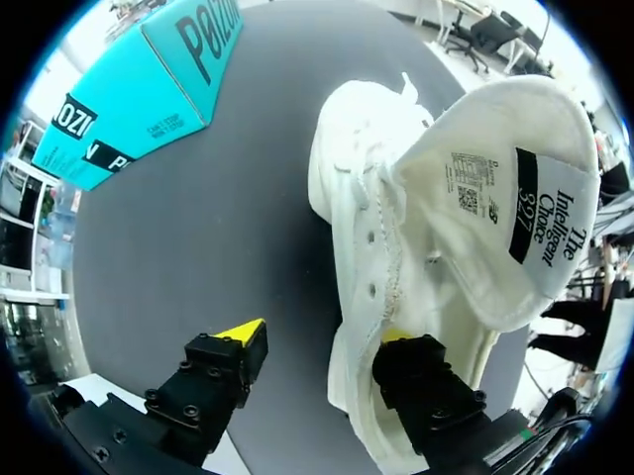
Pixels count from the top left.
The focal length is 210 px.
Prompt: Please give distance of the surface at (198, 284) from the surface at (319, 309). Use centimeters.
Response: 10.8

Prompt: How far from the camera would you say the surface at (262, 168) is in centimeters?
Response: 17.7

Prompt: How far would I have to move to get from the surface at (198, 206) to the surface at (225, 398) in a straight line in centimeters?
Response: 16.8

